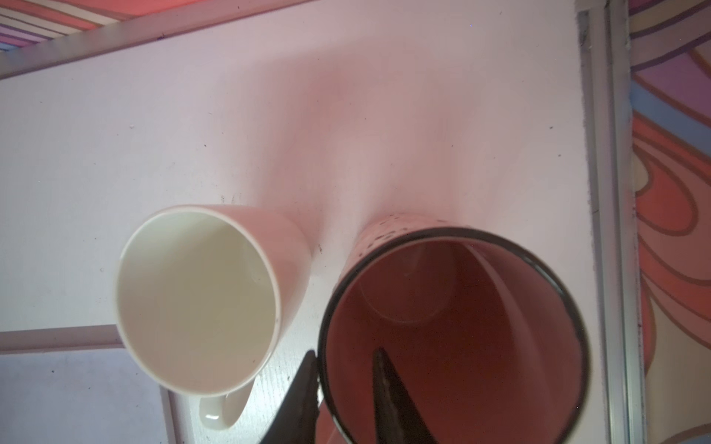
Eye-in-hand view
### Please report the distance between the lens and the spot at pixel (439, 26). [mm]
183 mm.

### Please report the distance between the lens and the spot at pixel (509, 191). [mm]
185 mm.

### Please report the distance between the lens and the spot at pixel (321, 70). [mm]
196 mm.

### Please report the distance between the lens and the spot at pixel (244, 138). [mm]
207 mm.

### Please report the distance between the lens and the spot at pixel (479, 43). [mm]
180 mm.

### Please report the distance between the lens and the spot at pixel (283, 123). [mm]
202 mm.

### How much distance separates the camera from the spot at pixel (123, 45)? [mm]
224 mm.

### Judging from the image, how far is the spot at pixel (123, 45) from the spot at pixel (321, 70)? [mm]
188 mm.

